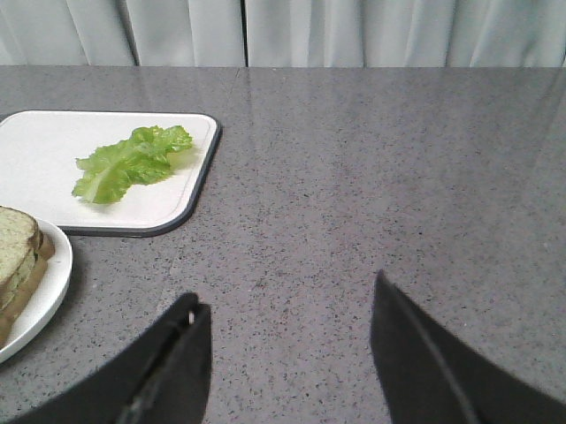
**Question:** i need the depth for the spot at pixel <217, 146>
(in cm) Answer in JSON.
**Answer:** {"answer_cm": 56.1}

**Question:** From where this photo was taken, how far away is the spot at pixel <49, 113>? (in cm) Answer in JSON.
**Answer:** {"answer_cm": 62.4}

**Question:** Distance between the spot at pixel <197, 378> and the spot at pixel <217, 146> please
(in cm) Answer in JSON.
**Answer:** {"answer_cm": 47.7}

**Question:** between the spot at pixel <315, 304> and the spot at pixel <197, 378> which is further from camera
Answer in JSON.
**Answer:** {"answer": "spot at pixel <315, 304>"}

